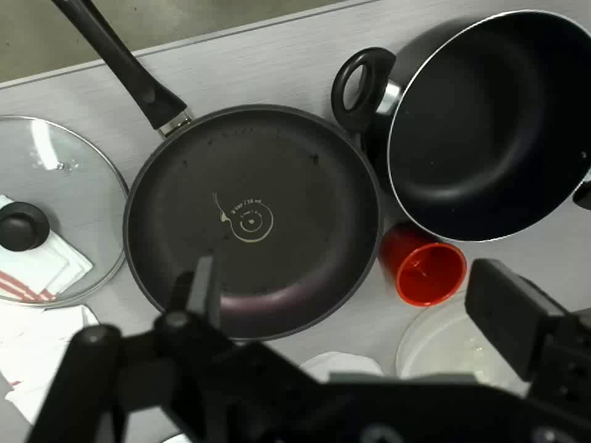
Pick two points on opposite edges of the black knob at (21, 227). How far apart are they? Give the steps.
Real size ≈ 5.5 cm
Edge pixels: (21, 202), (21, 251)
Size in pixels = 251 − 202 = 49 px
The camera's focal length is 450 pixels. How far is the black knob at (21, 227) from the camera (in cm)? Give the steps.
Depth = focal length × real size ÷ size in pixels = 450 × 5.5 ÷ 49 = 50.5 cm
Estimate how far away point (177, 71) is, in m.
0.518
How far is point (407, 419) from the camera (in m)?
0.086
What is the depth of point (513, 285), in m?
0.136
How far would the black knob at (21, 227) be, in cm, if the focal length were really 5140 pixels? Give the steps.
Depth = focal length × real size ÷ size in pixels = 5140 × 5.5 ÷ 49 = 576.9 cm
